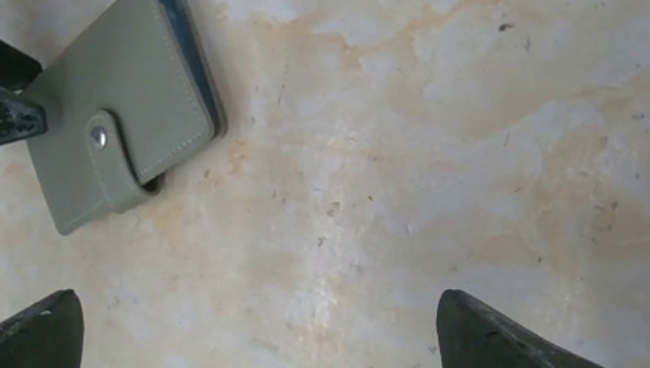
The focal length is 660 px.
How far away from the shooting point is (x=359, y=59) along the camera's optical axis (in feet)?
0.759

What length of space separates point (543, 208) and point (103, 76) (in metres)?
0.189

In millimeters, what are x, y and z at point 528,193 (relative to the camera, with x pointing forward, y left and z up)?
(202, -61, -3)

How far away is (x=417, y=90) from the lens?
22.0 cm

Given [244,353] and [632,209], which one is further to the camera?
[244,353]

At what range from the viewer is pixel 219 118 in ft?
0.861

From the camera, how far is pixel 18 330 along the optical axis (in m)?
0.107

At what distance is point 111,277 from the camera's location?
30.2cm

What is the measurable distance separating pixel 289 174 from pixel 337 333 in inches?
2.42

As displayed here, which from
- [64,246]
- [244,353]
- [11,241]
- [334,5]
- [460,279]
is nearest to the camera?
[460,279]

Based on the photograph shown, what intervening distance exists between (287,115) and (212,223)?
5.7 cm

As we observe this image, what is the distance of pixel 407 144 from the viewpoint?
222mm

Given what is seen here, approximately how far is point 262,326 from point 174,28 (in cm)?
12.4

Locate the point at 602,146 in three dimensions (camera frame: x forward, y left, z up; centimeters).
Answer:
(19.1, -7.8, 1.0)

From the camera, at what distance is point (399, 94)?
22.4cm

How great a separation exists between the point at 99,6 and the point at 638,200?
24.2cm

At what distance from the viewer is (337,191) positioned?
9.31 inches

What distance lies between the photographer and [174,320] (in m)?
0.281

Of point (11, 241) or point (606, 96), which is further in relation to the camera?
point (11, 241)

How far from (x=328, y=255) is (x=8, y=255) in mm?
207

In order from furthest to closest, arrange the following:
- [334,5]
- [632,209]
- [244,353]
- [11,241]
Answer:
[11,241], [244,353], [334,5], [632,209]

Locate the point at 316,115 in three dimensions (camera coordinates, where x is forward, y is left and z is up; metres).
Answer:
(0.241, 0.004, 0.025)

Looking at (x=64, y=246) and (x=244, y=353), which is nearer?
(x=244, y=353)
